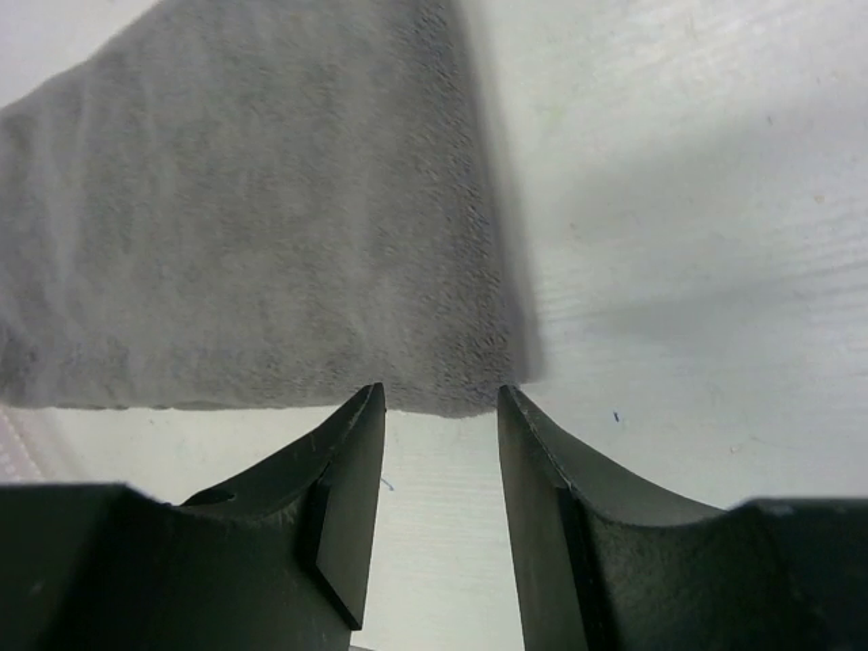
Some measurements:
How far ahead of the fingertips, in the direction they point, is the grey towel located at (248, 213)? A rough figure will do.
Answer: 12 cm
